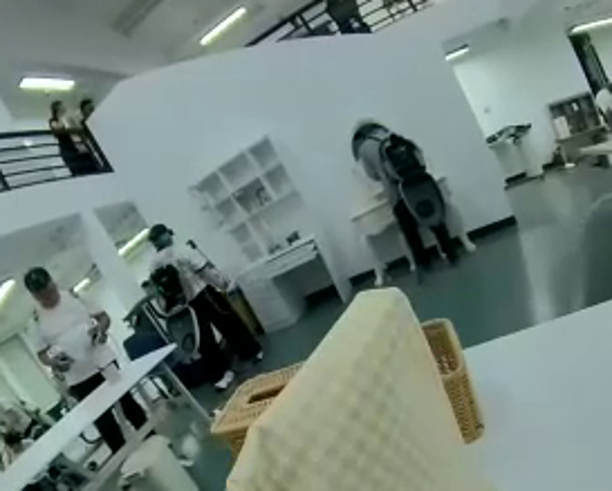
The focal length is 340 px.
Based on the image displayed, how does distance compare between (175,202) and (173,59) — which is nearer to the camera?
(175,202)

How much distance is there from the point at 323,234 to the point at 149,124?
8.241 ft

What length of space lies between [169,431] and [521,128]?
6379mm

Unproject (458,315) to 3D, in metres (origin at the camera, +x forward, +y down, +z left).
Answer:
(2.182, 0.416, -1.028)

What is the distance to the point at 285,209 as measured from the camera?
3780 mm

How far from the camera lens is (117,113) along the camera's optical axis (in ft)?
13.487

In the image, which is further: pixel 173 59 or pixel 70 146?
pixel 173 59

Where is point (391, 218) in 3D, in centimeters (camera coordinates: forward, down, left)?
(334.4, -27.1, -80.8)

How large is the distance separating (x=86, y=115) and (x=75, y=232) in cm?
196.4

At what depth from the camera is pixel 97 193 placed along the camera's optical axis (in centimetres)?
387.4

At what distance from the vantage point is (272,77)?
3641 mm

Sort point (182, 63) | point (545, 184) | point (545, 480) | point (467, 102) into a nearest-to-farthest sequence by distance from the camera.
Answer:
point (545, 480) < point (467, 102) < point (182, 63) < point (545, 184)

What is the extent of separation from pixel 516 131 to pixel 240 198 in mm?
4469

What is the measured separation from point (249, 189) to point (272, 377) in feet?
11.626

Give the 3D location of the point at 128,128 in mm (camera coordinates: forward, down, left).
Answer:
(4113, -1597, 2164)

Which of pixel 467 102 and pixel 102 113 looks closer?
pixel 467 102

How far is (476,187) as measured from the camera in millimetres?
3438

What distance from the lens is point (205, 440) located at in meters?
1.917

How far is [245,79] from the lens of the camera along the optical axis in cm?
368.7

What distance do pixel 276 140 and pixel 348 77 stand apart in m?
0.960

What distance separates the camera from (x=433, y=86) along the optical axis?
3.391 meters

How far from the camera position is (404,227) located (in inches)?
125.86

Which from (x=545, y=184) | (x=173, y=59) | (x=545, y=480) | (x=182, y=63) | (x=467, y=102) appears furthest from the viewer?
(x=173, y=59)
